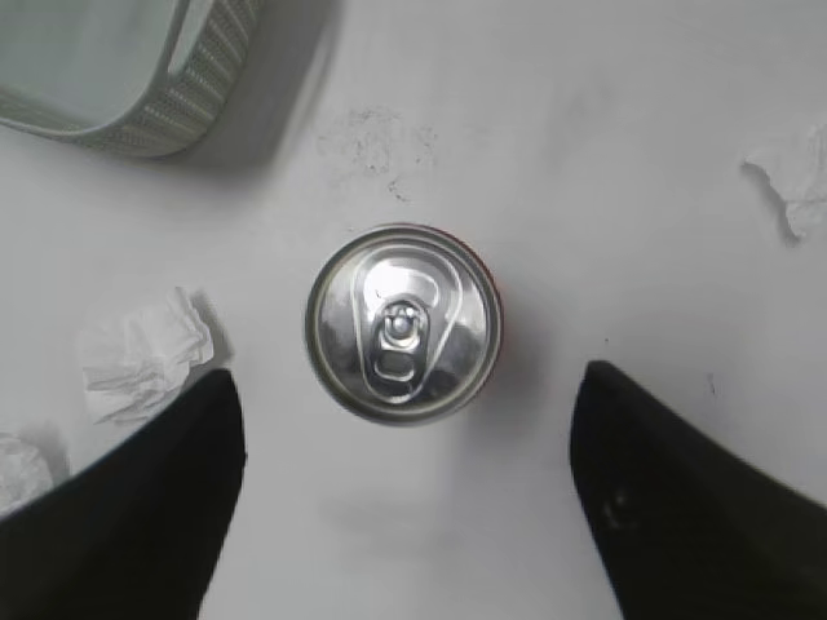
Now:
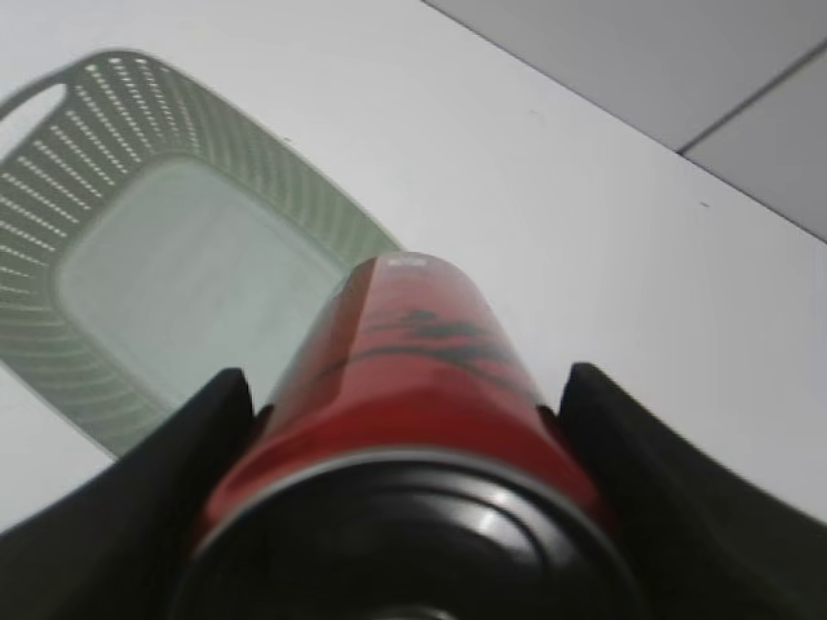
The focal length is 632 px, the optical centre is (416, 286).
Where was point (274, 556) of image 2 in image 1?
moved
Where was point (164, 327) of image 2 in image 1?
[30, 37]
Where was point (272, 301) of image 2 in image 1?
out of view
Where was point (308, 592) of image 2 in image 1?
moved
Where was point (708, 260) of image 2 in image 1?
out of view
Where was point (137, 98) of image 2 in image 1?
out of view
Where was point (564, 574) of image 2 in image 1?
moved
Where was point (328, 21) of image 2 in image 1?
out of view
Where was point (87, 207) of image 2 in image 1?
out of view
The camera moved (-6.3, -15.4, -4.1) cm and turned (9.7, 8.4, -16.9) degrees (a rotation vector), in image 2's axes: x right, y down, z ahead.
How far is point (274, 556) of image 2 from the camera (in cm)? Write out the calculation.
In image 1: it moved, so can't triangulate
Estimated depth ≈ 7.2 cm
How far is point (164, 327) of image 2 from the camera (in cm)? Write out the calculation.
In image 1: (30, 37)
Lens distortion: small
Without the rotation = (30, 37) rotated by (-9.7, -8.4, 16.9) degrees = (4, 20)
Disparity in y = 20 - 327 = -307 px
Pixels from centre = 20 - 286 = -266 px
Depth = (focal length · move down - pixels from centre · move ahead) / disparity = (632 · (-15.4) - (-266) · (-4.1)) / (-307) = (-9732.8 - 1090.6) / (-307) = -10823.4 / (-307) = 35.3 cm
